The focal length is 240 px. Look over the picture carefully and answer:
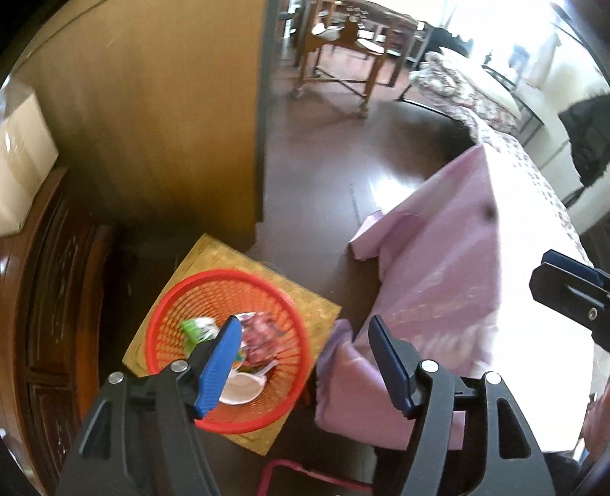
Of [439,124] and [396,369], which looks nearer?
[396,369]

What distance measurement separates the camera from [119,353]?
0.48 meters

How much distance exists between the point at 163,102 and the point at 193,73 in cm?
7.4

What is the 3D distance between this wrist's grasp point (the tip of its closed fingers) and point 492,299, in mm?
187

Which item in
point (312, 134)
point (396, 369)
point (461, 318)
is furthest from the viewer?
point (312, 134)

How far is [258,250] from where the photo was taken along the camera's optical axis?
2.327ft

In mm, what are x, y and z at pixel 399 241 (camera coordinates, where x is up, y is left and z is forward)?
(53, -266, 629)

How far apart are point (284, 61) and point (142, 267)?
1.93m

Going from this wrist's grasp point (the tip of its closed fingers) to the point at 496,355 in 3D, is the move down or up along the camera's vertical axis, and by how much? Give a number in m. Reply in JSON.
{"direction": "down", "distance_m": 0.050}

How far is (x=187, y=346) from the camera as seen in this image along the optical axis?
317 millimetres

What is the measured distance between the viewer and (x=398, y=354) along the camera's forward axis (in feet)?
0.26

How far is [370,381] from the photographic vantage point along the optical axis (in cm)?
24.9

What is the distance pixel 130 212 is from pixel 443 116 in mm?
2187

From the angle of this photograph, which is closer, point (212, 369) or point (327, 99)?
point (212, 369)

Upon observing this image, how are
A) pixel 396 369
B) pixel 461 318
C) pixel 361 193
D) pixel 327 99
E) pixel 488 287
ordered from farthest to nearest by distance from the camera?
pixel 327 99, pixel 361 193, pixel 461 318, pixel 488 287, pixel 396 369

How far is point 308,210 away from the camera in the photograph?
800 millimetres

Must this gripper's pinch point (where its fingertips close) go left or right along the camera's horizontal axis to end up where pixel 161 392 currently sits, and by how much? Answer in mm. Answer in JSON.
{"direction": "left", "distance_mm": 46}

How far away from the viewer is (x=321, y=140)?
3.253 feet

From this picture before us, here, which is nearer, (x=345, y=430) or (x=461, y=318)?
(x=461, y=318)

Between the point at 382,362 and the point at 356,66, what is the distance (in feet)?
8.12

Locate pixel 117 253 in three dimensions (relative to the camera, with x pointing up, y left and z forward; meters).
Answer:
(0.021, 0.561, 0.533)

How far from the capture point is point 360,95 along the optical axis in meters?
1.08

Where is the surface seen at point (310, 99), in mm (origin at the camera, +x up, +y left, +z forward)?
(953, -26, 1160)

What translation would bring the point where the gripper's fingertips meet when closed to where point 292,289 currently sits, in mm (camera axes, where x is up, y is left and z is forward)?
(-27, 28, 363)

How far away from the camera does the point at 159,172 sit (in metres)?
0.39

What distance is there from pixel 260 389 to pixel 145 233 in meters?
0.56

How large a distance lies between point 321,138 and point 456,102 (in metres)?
0.85
